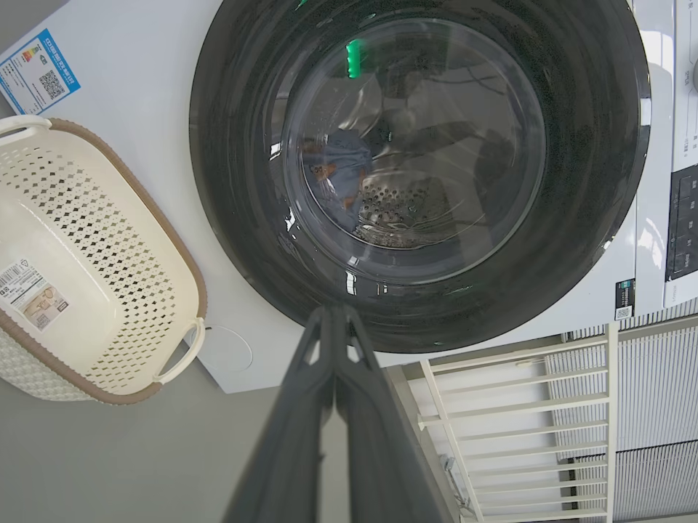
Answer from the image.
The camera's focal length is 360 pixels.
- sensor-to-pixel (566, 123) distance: 335 millimetres
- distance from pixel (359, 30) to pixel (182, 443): 611 millimetres
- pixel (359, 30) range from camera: 332 millimetres
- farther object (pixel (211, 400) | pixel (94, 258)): pixel (211, 400)
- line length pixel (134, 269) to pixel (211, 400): 282 millimetres
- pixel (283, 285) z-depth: 439 millimetres
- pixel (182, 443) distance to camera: 544 millimetres
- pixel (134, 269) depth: 485 millimetres
